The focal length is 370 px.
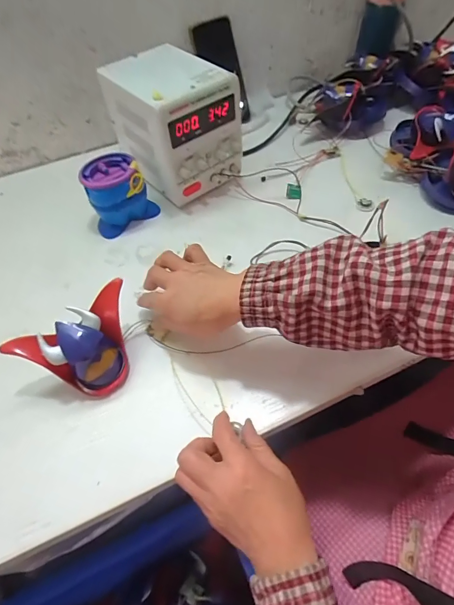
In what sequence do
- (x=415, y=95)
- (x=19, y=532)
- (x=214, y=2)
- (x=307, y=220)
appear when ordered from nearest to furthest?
(x=19, y=532) → (x=307, y=220) → (x=214, y=2) → (x=415, y=95)

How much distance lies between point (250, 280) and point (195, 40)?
0.51m

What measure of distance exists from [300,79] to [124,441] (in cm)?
74.5

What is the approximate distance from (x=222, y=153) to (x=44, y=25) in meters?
0.31

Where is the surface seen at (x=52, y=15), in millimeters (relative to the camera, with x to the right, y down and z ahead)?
(-244, -402, 527)

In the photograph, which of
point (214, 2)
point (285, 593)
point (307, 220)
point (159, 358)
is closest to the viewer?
point (285, 593)

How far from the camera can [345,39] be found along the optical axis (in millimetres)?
724

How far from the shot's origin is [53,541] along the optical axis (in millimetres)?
318

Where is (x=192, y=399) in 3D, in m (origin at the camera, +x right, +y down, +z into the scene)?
(-0.036, 0.102, 0.385)

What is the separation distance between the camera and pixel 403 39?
727mm

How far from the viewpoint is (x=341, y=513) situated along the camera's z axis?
1.546 ft

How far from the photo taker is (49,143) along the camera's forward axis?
0.65m

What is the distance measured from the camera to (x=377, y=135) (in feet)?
2.12

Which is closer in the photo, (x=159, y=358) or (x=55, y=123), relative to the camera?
(x=159, y=358)

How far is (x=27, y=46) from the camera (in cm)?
54.9

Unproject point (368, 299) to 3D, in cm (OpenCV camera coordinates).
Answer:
(11.2, -0.2, 28.9)

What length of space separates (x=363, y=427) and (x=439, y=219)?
35.2 cm

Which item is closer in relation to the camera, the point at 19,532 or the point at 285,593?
the point at 285,593

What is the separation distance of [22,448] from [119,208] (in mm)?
323

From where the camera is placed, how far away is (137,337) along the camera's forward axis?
0.43 m

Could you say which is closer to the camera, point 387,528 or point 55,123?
point 387,528

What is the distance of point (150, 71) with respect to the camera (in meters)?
0.51

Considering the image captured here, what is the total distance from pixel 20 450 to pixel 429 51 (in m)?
0.89
